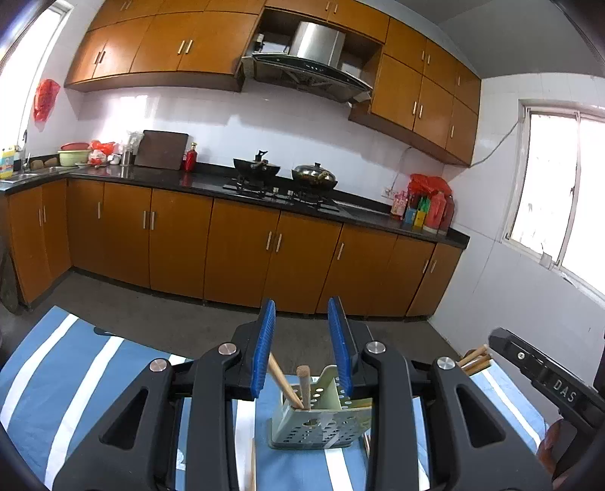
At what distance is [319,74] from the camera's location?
114.2cm

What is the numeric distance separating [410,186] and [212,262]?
1.695 m

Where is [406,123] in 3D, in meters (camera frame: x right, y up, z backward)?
(0.745, 0.869, -1.385)

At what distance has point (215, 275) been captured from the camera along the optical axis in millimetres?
1326

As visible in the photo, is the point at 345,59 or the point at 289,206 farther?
the point at 345,59

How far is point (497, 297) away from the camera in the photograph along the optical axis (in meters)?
1.224

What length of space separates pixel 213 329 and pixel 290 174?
1.226 m

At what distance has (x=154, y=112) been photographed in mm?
1346

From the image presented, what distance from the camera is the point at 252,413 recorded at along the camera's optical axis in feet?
0.923

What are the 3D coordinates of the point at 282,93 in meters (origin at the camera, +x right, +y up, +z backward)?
(-0.145, 1.153, -1.500)

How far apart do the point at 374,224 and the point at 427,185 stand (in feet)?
2.708

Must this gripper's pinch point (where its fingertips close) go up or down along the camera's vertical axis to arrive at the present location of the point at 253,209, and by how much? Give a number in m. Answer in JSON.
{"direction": "up", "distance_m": 0.226}

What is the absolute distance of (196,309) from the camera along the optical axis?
133.9 centimetres

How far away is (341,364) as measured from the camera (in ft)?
0.260

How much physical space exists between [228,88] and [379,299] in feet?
6.264

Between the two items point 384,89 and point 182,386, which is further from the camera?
point 384,89

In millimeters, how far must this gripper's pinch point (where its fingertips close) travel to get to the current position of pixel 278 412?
207

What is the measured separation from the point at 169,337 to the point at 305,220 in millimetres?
1005

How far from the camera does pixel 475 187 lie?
1539 mm

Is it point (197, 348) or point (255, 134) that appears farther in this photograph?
point (255, 134)

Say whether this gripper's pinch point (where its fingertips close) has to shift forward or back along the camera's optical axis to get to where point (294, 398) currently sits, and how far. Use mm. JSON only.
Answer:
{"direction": "forward", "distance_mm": 45}

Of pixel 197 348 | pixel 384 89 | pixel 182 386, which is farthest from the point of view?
pixel 384 89

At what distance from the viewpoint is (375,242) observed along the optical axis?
143.4 centimetres

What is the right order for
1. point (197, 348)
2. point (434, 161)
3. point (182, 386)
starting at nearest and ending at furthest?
1. point (182, 386)
2. point (197, 348)
3. point (434, 161)

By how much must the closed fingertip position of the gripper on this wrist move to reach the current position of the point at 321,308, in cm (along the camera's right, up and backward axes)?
(13.5, -39.3, -142.2)

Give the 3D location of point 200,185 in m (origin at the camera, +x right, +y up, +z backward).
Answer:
(-0.565, 0.335, -1.196)

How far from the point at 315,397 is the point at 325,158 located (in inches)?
67.96
